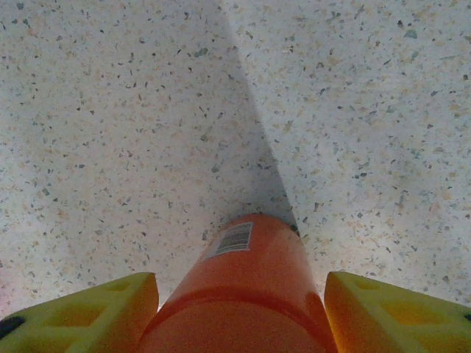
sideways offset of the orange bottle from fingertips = Right by 0.1 cm
